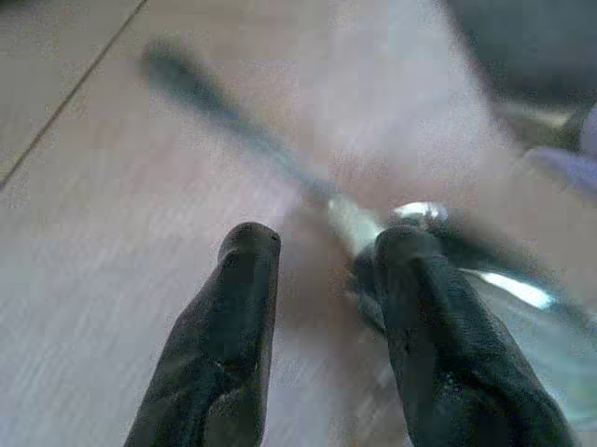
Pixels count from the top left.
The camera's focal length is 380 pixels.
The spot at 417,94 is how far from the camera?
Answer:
196 mm
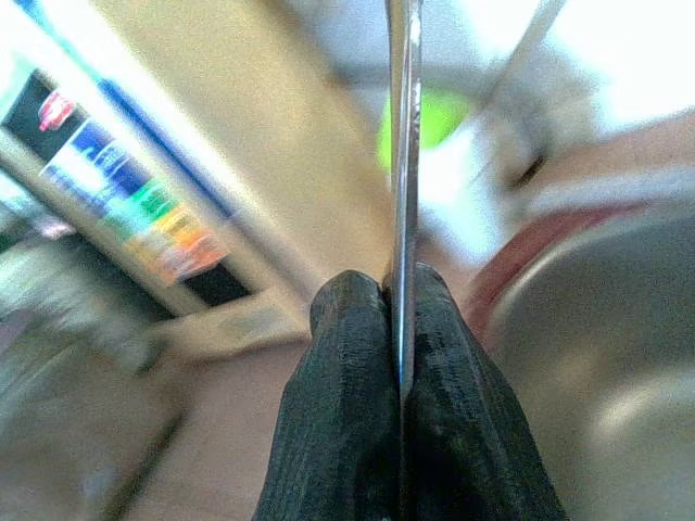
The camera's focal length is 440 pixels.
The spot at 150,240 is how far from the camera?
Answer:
265 mm
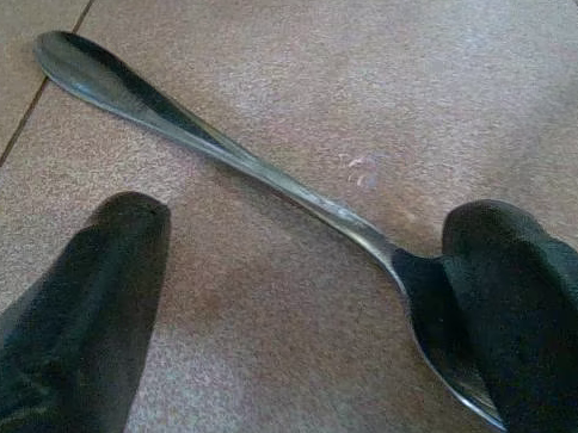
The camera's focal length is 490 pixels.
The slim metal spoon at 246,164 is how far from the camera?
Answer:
125 mm
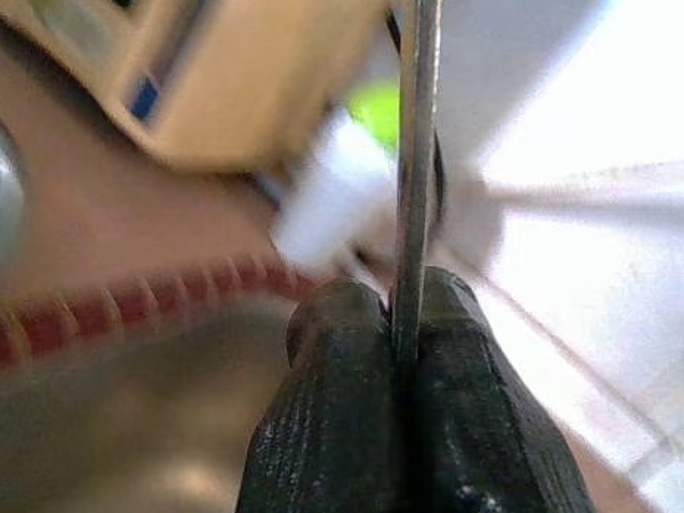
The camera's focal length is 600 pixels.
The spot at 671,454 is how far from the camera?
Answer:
358 mm
